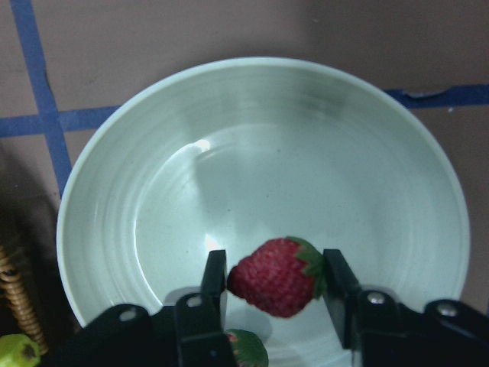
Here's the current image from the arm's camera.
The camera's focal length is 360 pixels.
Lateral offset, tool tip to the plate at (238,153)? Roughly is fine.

2 cm left

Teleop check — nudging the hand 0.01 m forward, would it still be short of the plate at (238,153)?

yes

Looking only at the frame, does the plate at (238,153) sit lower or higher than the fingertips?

higher

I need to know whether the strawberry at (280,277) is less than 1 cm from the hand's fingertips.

no

